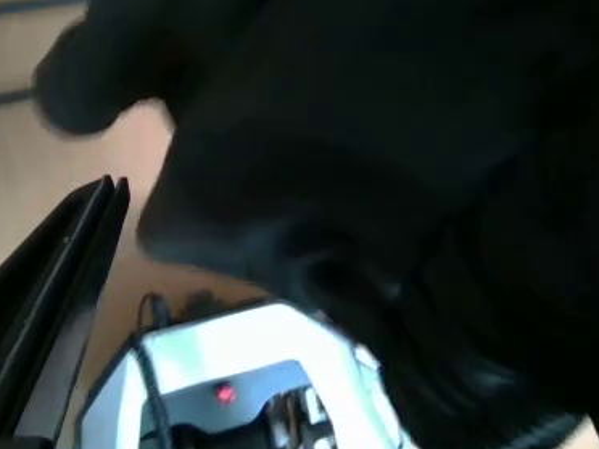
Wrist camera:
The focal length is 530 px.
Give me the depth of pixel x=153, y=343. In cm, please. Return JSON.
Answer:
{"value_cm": 81.8}
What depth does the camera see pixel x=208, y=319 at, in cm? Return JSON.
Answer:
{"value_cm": 84.2}
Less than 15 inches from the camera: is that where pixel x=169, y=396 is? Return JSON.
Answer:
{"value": false}
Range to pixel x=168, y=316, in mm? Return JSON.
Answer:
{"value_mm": 876}
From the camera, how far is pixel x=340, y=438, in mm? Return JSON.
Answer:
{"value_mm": 925}
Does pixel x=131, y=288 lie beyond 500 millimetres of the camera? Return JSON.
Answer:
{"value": true}
